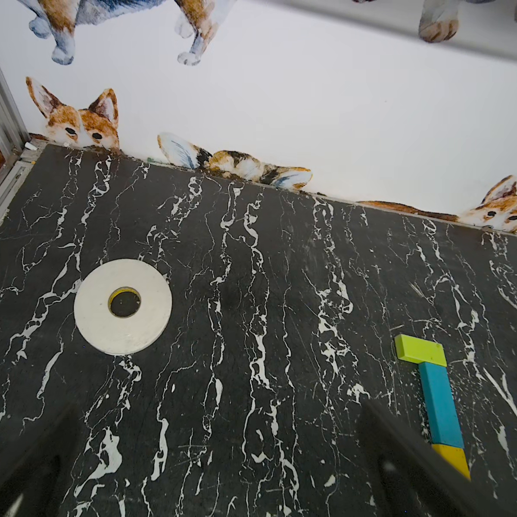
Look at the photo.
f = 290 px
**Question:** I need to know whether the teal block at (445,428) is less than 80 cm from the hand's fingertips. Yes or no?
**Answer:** Yes

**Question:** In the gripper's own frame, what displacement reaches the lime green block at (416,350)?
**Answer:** Right 26.8 cm / down 20.1 cm / forward 23.1 cm

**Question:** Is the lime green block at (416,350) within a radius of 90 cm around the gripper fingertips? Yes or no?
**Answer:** Yes

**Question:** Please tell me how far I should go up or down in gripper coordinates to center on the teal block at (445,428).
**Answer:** Down 24.0 cm

